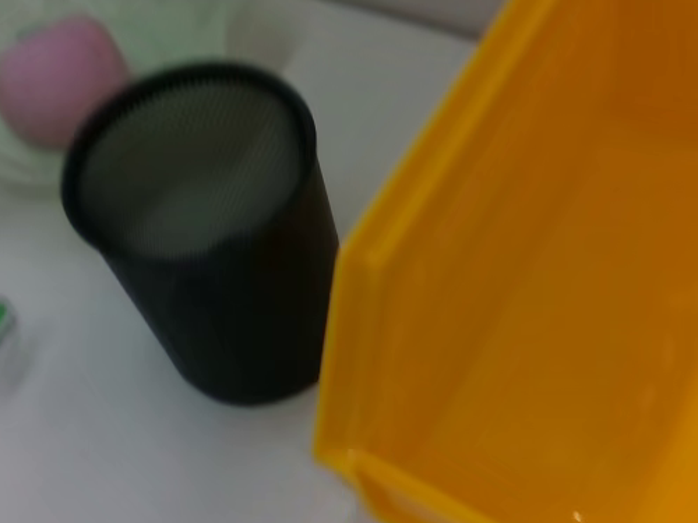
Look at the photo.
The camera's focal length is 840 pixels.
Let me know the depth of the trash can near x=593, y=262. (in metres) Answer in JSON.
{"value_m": 0.347}
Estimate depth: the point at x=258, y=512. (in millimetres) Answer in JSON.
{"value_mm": 310}
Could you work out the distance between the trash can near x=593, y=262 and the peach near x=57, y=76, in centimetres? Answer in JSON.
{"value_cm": 25.2}
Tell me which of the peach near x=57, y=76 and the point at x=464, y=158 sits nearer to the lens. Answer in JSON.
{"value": "point at x=464, y=158"}
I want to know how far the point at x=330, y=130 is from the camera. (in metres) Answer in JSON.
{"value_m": 0.411}
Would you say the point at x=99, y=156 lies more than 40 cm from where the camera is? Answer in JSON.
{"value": false}
